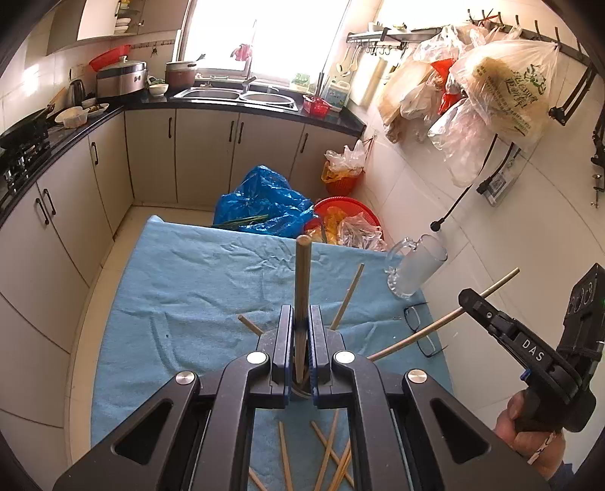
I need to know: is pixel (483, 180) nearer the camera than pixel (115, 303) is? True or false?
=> false
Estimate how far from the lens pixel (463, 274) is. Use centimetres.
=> 55.3 centimetres
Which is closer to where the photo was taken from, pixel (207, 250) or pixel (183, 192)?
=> pixel (207, 250)
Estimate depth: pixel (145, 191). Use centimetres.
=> 131.3 centimetres
